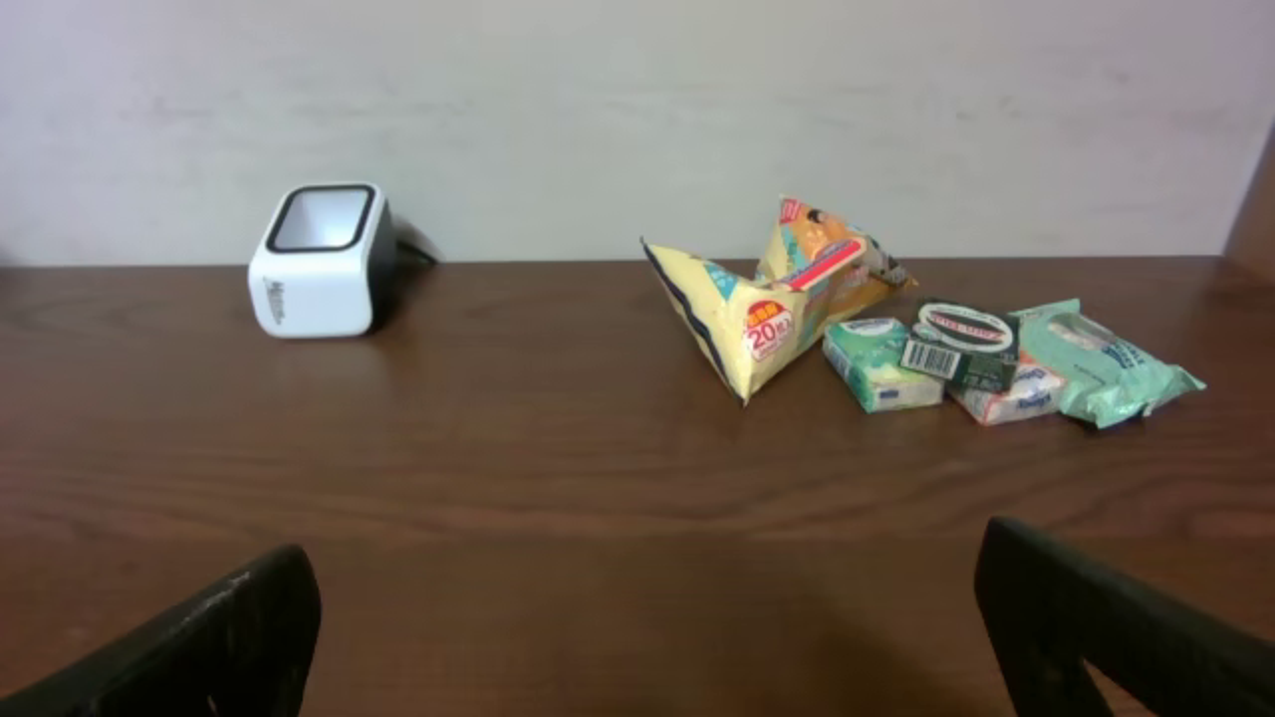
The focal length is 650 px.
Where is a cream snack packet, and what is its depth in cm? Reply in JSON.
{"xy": [754, 319], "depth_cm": 41.2}
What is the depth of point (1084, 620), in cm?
7.3
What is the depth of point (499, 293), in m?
0.561
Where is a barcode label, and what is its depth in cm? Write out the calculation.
Position in the image: (927, 359)
Edges: (905, 353), (955, 366)
Apparent size = √((955 − 905)² + (366 − 353)²) = 52 px
Actual size ≈ 3.0 cm
Distance = focal length × actual size / apparent size = 650 × 3.0 / 52 = 37.5 cm
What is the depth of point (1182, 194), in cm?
56.8
